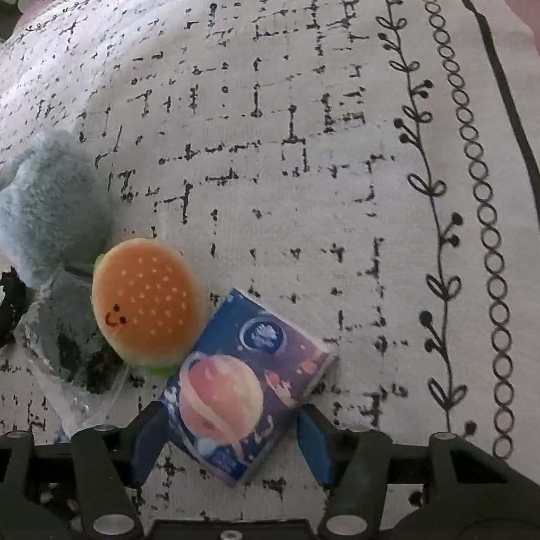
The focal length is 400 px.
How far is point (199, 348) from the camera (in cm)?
16.4
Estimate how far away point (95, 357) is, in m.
0.185
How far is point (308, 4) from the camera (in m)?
0.202
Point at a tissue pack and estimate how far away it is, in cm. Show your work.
Pixel: (247, 385)
Edges: (192, 456), (286, 320)
Size in pixels = sqrt((286 - 192)^2 + (456 - 320)^2) = 165 px
True size: about 6.8 cm
Depth = focal length * true size / size in pixels = 400 * 6.8 / 165 = 16.5 cm
